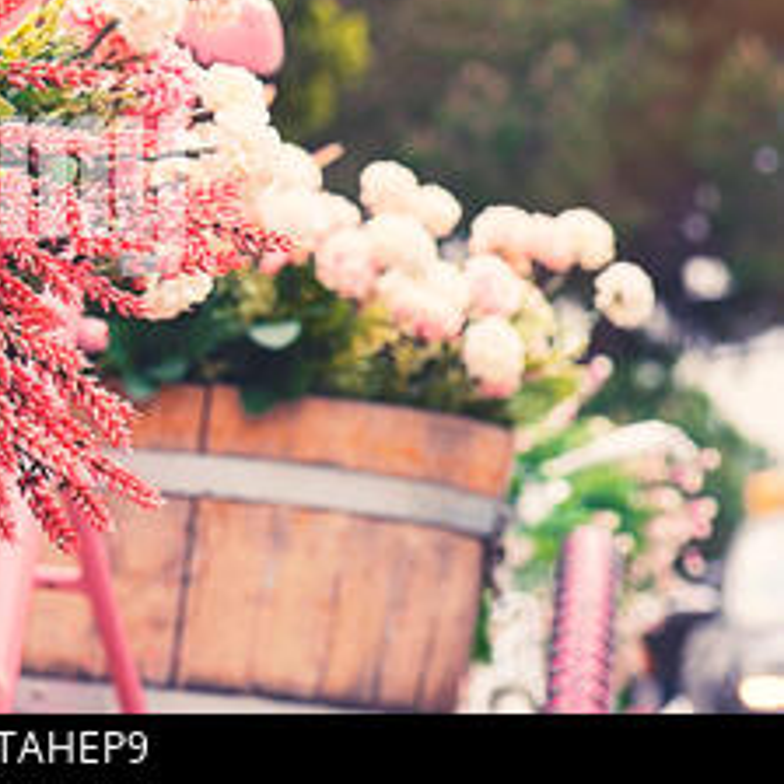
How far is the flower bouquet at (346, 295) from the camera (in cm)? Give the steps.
Edge pixels: (111, 323), (585, 347)
Actual size ≈ 27.0 cm
Size in the image = √((585 - 111)² + (347 - 323)²) = 475 px
Focal length ≈ 5260 px
Depth = focal length · actual size / size in the image = 5260 · 27.0 / 475 = 299.0 cm
